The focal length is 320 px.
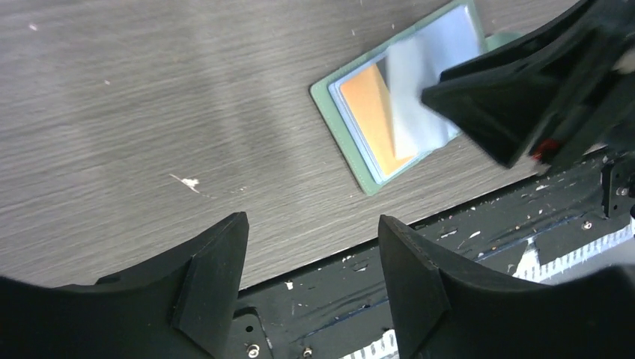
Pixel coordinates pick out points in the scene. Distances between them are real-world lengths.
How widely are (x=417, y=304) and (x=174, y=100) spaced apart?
7.90 inches

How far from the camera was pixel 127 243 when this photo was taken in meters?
0.23

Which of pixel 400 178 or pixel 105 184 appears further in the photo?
pixel 400 178

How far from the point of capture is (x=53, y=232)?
216mm

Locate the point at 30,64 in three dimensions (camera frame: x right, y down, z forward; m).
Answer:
(-0.172, -0.069, 0.192)

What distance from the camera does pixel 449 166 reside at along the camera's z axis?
303 millimetres

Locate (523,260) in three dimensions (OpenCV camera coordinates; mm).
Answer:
(233, 91, 362)

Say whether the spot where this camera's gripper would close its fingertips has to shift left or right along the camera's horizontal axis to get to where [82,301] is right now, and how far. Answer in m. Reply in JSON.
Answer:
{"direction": "left", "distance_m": 0.030}

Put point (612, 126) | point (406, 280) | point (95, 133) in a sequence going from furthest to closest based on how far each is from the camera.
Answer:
point (95, 133) → point (612, 126) → point (406, 280)

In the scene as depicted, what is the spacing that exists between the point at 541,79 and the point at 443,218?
17.4 cm

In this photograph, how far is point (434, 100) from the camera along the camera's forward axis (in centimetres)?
22.9

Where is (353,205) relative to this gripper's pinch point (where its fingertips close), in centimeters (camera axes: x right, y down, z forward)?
(3.4, 0.3, 13.3)

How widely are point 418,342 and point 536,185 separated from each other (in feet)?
1.07

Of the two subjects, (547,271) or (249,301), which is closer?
(249,301)

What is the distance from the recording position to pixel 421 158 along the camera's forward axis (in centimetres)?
28.5

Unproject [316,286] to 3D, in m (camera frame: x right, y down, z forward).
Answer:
(-0.001, 0.095, 0.288)

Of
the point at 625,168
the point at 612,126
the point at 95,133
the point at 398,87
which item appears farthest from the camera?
the point at 625,168

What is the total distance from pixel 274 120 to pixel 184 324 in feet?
0.60

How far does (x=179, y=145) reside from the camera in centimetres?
22.7

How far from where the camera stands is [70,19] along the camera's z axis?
19.3cm

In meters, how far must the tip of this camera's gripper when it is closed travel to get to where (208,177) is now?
0.12

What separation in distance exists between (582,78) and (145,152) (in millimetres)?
256

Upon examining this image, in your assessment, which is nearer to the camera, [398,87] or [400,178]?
[398,87]

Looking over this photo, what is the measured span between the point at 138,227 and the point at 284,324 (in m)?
0.15

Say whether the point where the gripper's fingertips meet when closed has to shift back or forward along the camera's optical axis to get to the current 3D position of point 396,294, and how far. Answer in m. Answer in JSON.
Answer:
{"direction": "back", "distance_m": 0.033}

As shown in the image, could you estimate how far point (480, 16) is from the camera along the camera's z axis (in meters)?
0.28

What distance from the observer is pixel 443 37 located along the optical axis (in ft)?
0.86
